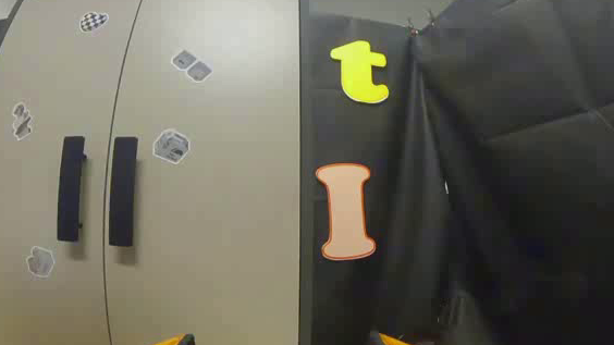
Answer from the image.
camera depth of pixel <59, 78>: 15.7 in.
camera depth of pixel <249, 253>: 16.2 in.
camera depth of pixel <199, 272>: 15.5 in.
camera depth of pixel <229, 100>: 17.5 in.
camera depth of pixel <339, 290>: 39.5 in.
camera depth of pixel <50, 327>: 12.9 in.
